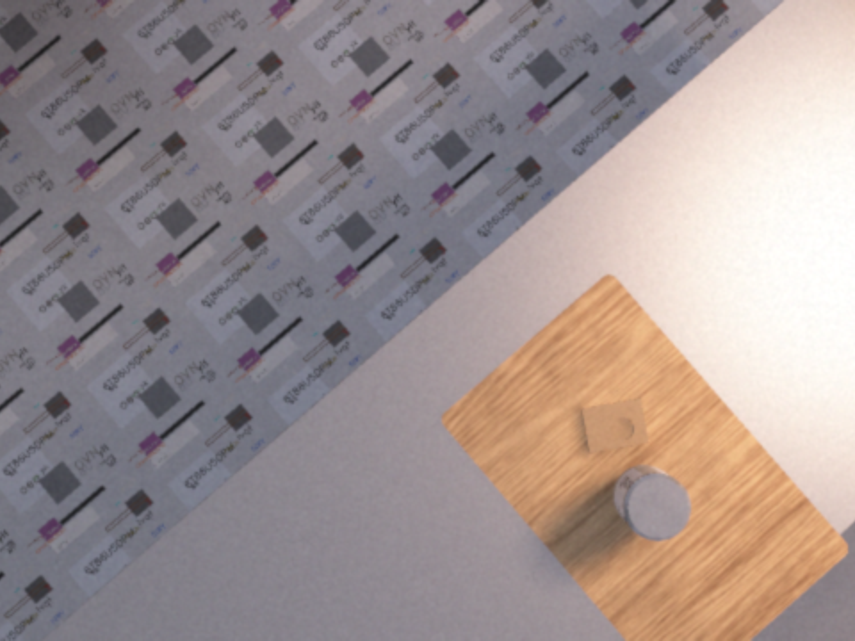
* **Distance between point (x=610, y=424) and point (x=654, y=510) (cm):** 14
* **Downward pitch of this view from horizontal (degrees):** 84
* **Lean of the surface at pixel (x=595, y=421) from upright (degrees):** 89
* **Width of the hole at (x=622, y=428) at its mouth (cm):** 3
